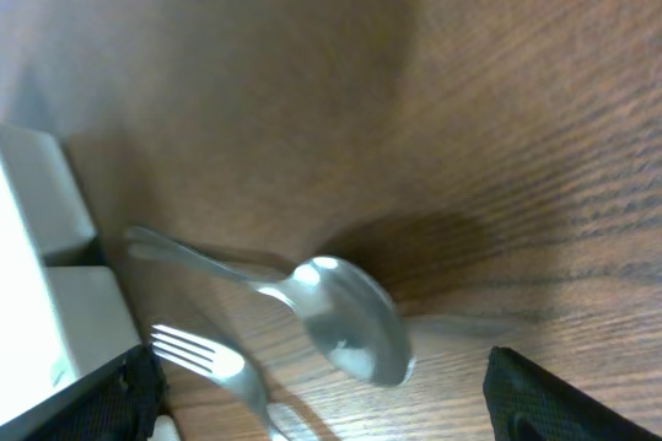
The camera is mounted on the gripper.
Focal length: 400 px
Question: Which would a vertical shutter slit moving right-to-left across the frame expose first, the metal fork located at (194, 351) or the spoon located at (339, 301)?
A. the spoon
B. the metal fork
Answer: A. the spoon

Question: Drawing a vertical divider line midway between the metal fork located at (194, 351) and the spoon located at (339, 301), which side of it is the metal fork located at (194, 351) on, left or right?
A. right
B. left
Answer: B. left

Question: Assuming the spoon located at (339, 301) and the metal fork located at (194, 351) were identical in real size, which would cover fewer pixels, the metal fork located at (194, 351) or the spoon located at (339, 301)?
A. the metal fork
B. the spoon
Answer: A. the metal fork

